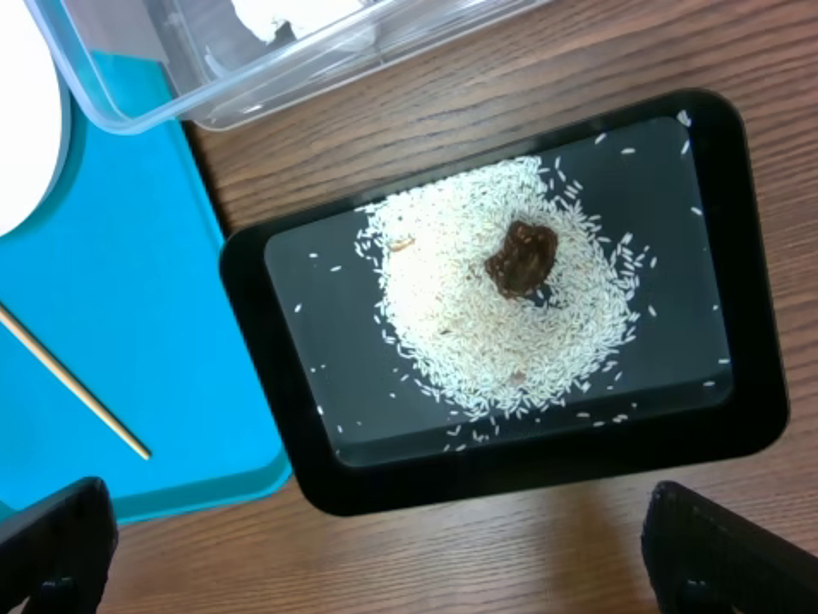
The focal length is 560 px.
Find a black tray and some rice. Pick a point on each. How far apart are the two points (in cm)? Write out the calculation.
Black tray: pixel (698, 388), depth ≈ 31.7 cm
Rice: pixel (477, 337), depth ≈ 33.3 cm
Offset in the image plane ≈ 12.8 cm
Depth offset = 33.3 − 31.7 = 1.6 cm
Straight-line distance = √(offset in the image plane² + depth offset²) = √(12.8² + 1.6²) = 12.9 cm
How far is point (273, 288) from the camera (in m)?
0.351
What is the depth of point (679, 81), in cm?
28.0
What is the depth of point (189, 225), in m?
0.353
